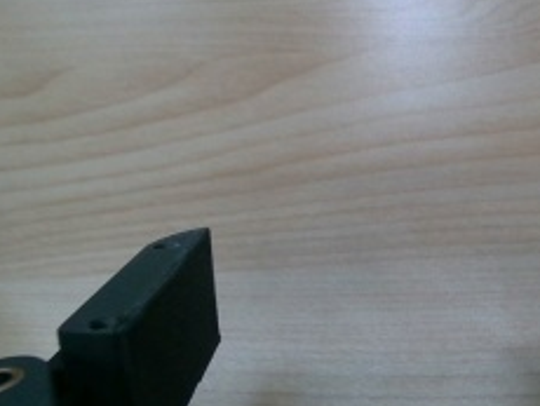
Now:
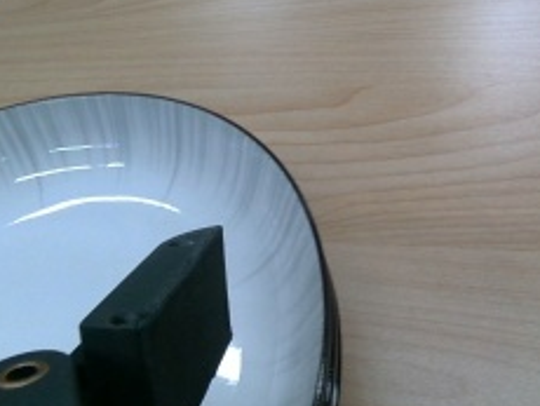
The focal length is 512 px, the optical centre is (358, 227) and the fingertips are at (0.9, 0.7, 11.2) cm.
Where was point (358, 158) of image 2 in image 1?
[32, 163]
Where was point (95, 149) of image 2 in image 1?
out of view
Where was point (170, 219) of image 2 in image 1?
out of view
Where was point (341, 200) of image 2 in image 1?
out of view
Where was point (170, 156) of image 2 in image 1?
out of view
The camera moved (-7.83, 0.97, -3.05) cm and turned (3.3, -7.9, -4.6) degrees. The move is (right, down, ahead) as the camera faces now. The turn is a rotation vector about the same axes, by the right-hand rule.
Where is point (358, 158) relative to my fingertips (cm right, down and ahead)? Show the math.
In image 1: (32, 163)
Lens distortion: small
With the camera's turn undone = (32, 163) rotated by (-3.3, 7.9, 4.6) degrees = (130, 175)
Parallax in x = 130 - 358 = -228 px
Pixels from centre = 130 - 358 = -228 px
Depth = (focal length * move right - pixels from centre * move ahead) / parallax = (512 * (-7.83) - (-228) * (-3.05)) / (-228) = (-4008.96 - 695.4) / (-228) = -4704.36 / (-228) = 20.6 cm
Right of the camera = (x - centre x) * depth / focal length = (358 - 358) * 20.6 / 512 = 0.0 cm
Down from the camera = (y - centre y) * depth / focal length = (158 - 227) * 20.6 / 512 = -2.8 cm
Offset = (right, down, depth) - fingertips = (0.0, -2.8, 20.6) - (0.9, 0.7, 11.2) = (-0.9, -3.5, 9.4) cm
Would the fingertips close on that exact spot? no
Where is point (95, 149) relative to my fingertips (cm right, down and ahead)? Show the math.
In image 1: out of view, so can't triangulate
Estimated depth: about 18.0 cm
Right of the camera = (x - centre x) * depth / focal length = (95 - 358) * 18.0 / 512 = -9.2 cm
Down from the camera = (y - centre y) * depth / focal length = (149 - 227) * 18.0 / 512 = -2.7 cm
Offset = (right, down, depth) - fingertips = (-9.2, -2.7, 18.0) - (0.9, 0.7, 11.2) = (-10.1, -3.4, 6.8) cm
Would the fingertips close on that exact spot? no
